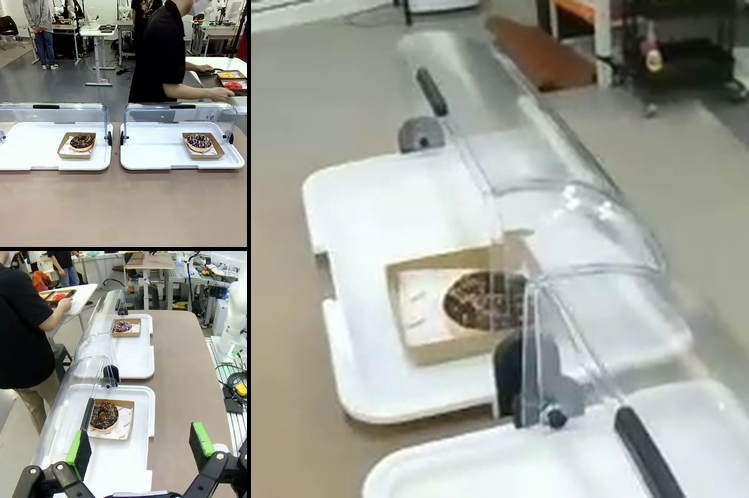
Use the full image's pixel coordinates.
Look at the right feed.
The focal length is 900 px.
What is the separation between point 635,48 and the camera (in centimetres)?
323.5

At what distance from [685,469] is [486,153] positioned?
302 millimetres

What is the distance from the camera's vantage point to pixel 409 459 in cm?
66.6

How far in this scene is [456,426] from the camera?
72.4cm

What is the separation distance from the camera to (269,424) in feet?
2.445

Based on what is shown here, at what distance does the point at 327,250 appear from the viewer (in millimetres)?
927

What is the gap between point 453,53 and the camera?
0.930 metres

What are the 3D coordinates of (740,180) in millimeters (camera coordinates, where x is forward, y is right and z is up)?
(2601, 709, 207)

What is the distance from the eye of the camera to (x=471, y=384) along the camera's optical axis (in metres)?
0.738

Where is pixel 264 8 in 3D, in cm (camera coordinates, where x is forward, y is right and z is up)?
(421.5, -111.6, 119.2)

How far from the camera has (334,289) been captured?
2.958 feet

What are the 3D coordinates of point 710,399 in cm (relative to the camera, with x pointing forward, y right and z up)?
(71.2, 17.2, -11.8)

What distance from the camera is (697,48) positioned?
3321 mm
